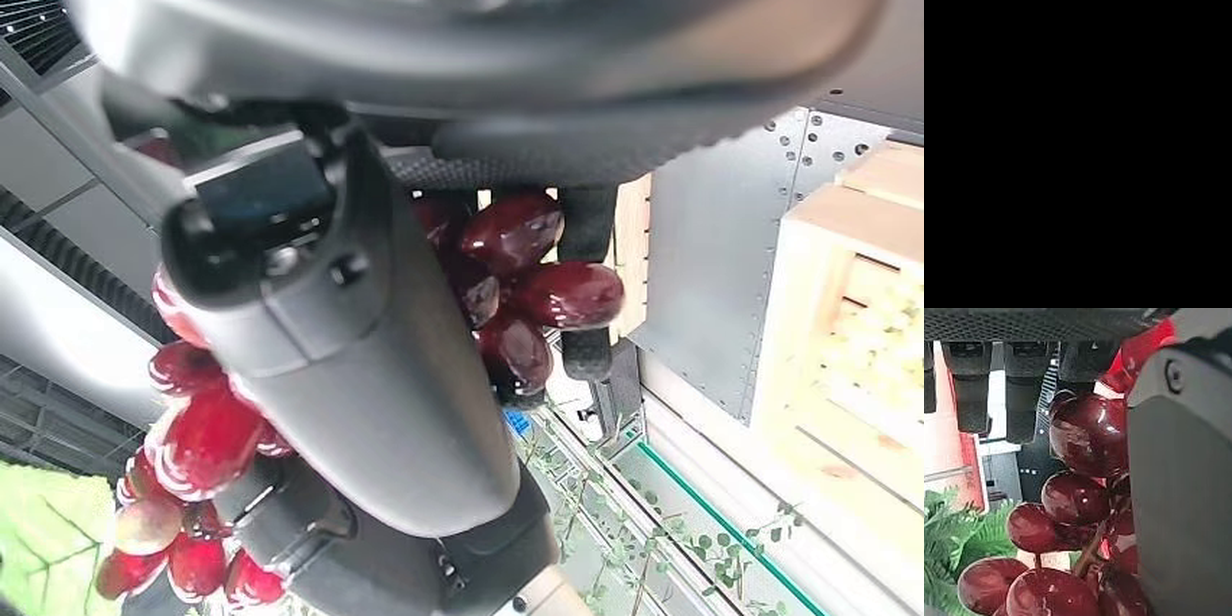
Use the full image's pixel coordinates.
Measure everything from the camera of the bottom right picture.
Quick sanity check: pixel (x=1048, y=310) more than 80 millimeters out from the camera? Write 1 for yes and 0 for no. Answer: 0
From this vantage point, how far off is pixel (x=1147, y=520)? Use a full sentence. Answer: In this image, the depth of pixel (x=1147, y=520) is roughly 89 millimeters.
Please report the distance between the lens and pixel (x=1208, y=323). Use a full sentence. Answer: From where the picture was taken, pixel (x=1208, y=323) is about 67 millimeters away.
